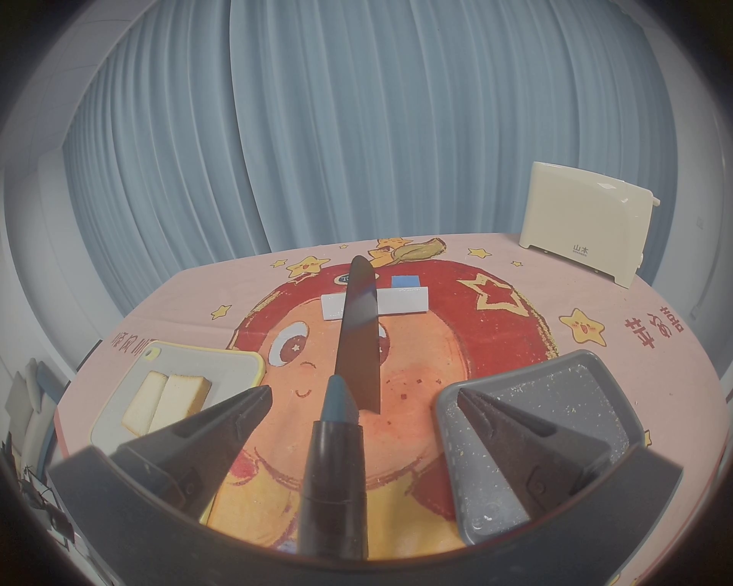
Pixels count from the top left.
Has the spot at (537, 255) got more than 0.6 meters of space between it and the camera? Write 1 for yes and 0 for no.
=> 0
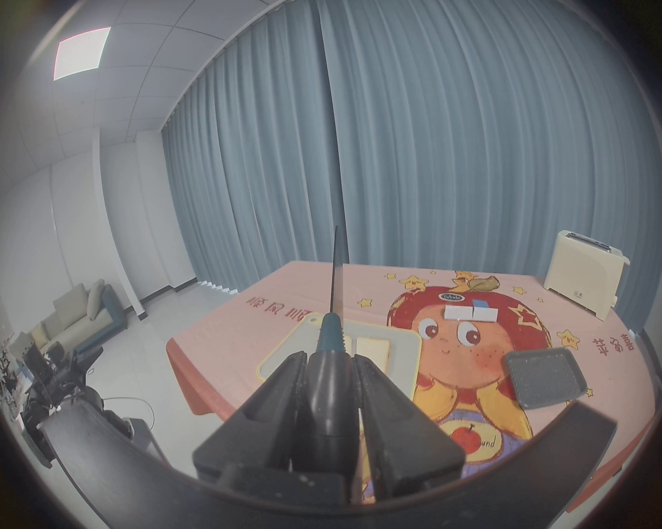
Has the bread at (373, 351) got more than 0.4 meters of space between it and the camera? Write 1 for yes and 0 for no.
=> 0
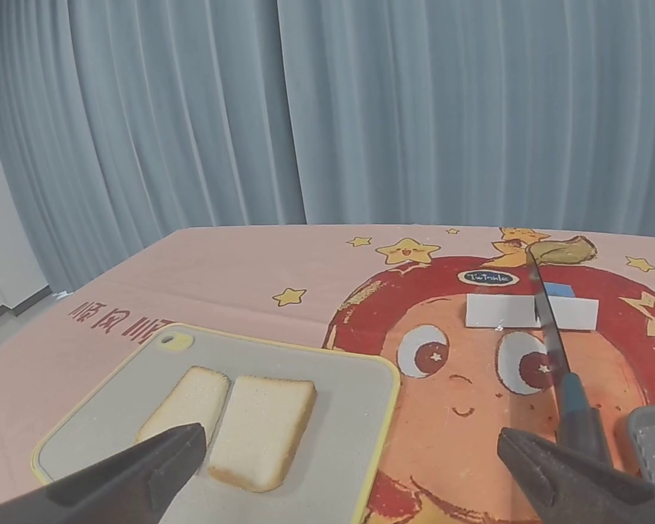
Has the spot at (199, 20) got more than 0.66 meters of space between it and the camera? Write 1 for yes and 0 for no.
=> 1
